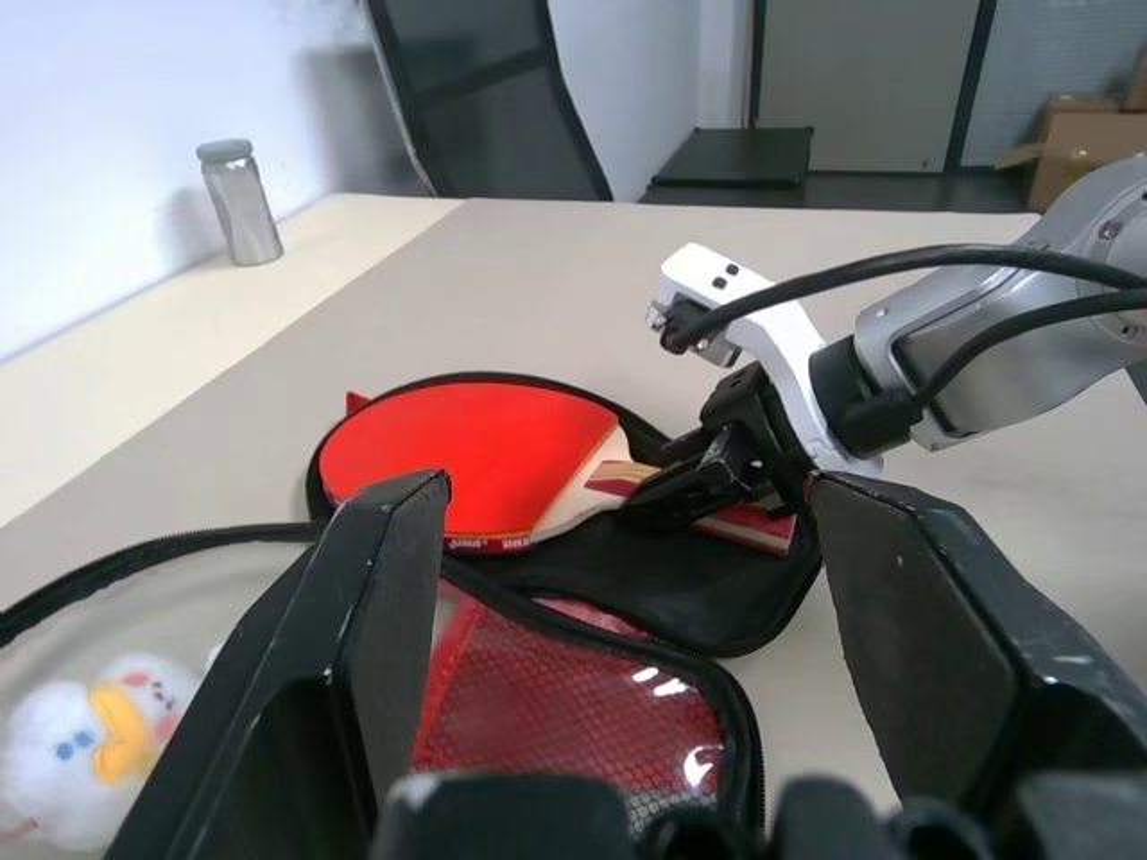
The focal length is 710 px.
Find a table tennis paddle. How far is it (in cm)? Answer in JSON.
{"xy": [524, 452], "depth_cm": 38.4}
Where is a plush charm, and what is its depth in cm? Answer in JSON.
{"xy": [85, 744], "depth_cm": 22.9}
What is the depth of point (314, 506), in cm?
35.8
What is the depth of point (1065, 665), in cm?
6.0
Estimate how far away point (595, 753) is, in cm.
24.2
